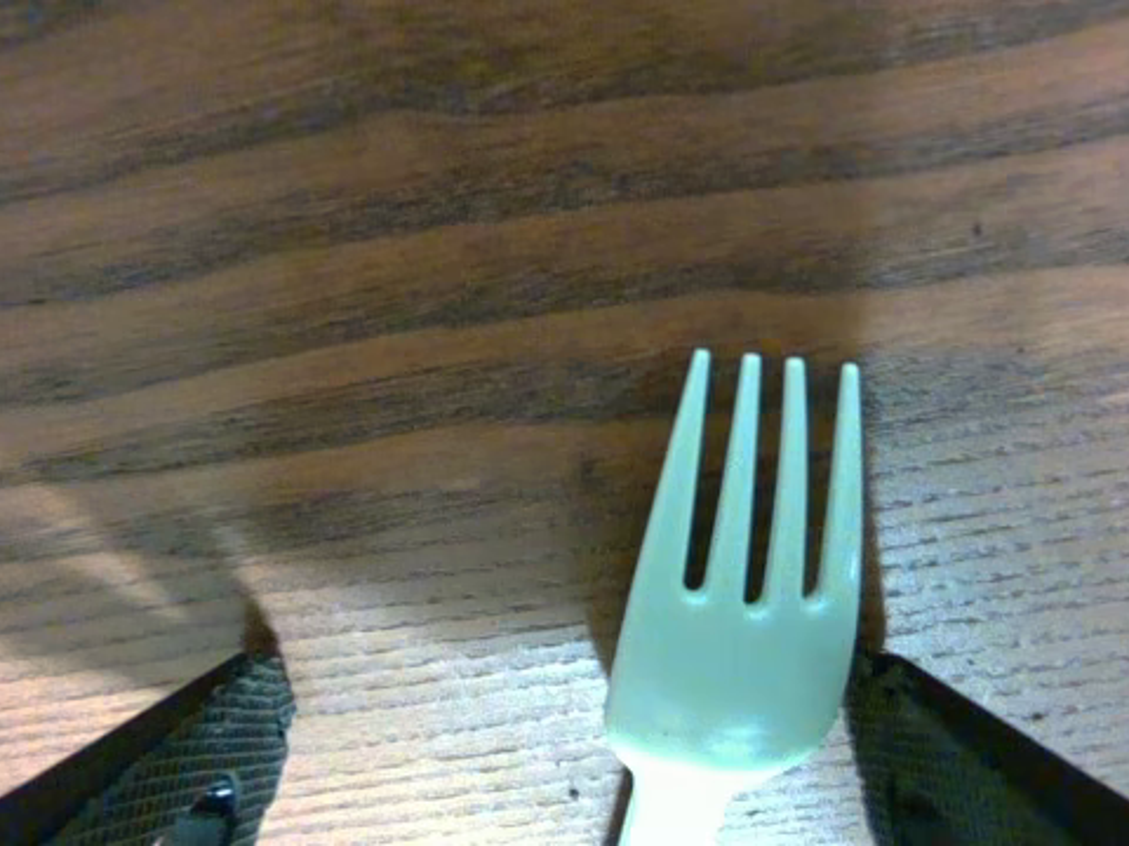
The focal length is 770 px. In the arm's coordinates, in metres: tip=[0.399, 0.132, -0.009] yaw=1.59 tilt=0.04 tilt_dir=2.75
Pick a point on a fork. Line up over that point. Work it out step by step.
Fork: at (730, 666)
Going straight down, the gripper lands at: (553, 683)
Gap right in the image ≈ 0.018 m
Gap up in the image ≈ 0.014 m
Image right, in the arm's axes = (cos(yaw), sin(yaw)) = (cos(1.59), sin(1.59)) = (-0.019, 1.000)
Image up, in the arm's axes = (-sin(yaw), cos(yaw)) = (-1.000, -0.019)
Move = gap right · image right + gap up · image up = 0.018 · (-0.019, 1.000) + 0.014 · (-1.000, -0.019) = (-0.014, 0.018) m
New position = tip + move = (0.399, 0.132) + (-0.014, 0.018) = (0.385, 0.150) m
Distance to move = √((-0.014)² + 0.018²) = 0.023 m
Lined up before the move (within 0.02 m)? 0.023 ≥ 0.02, so no
